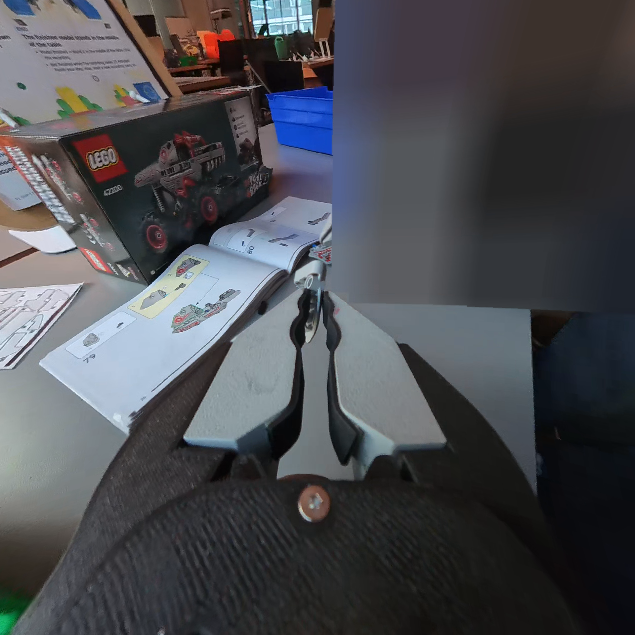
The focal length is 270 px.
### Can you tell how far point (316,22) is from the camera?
105.5 in.

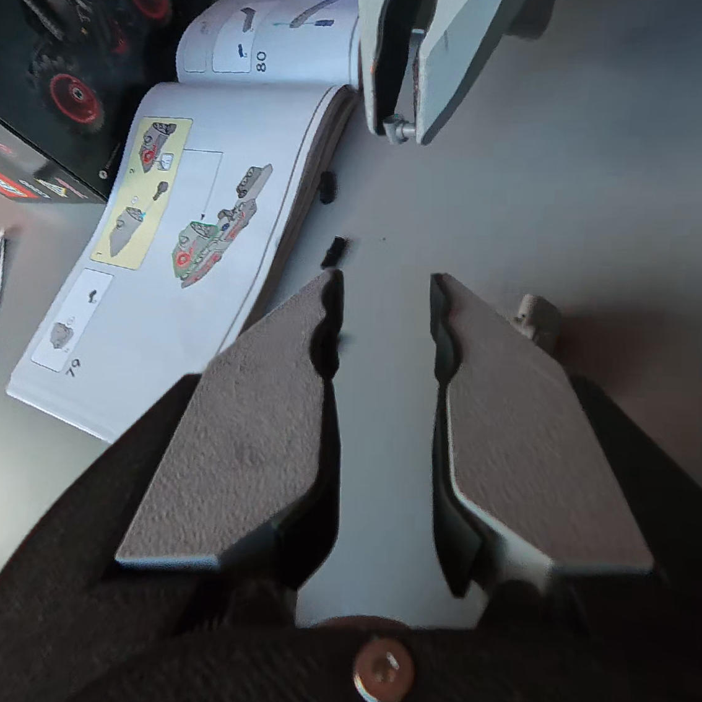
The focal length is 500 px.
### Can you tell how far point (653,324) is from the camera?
6.3 in.

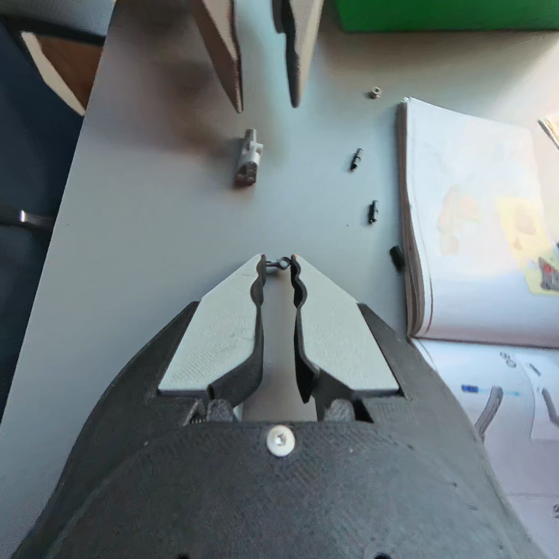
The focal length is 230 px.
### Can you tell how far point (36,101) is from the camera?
6.3 in.

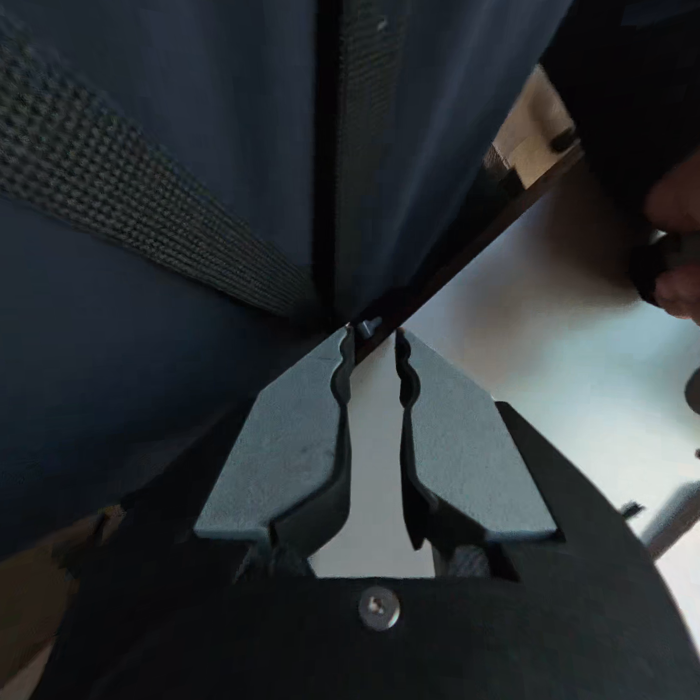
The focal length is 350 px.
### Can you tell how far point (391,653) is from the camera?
1.7 in.

